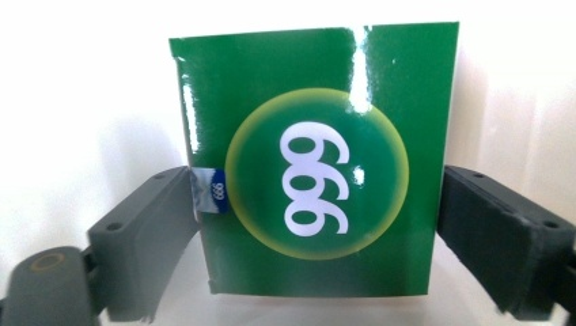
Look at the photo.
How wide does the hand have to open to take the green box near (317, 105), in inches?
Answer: 2.6 in
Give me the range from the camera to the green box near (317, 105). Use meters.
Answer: 0.071 m
